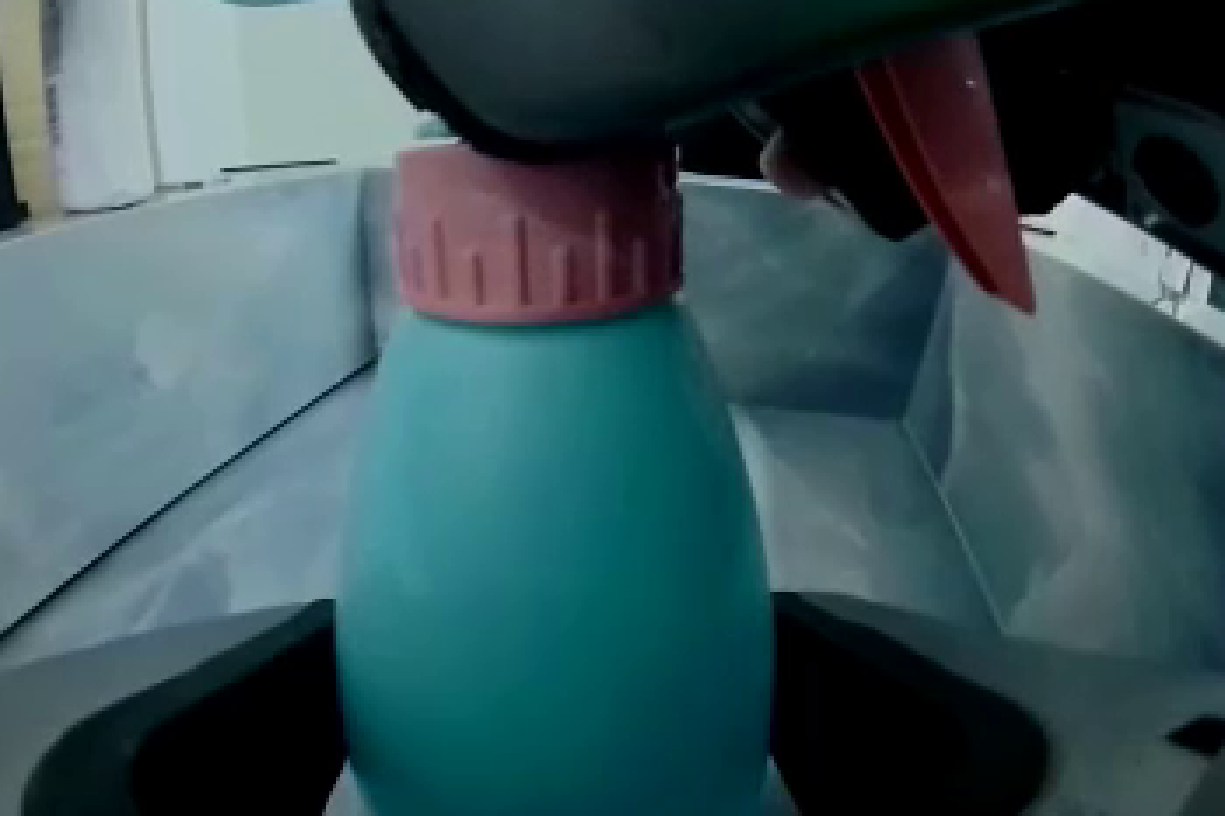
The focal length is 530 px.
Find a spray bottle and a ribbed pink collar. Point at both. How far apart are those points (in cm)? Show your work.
Spray bottle: at (558, 607), depth: about 5.4 cm
Ribbed pink collar: at (533, 229), depth: about 5.4 cm
Gap across the image: about 4.0 cm
Depth gap = 5.4 - 5.4 = 0.0 cm
Straight-line distance = sqrt(gap across the image^2 + depth gap^2) = sqrt(4.0^2 + 0.0^2) = 4.0 cm
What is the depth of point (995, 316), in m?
0.188
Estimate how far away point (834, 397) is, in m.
0.275
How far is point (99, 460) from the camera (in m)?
0.166
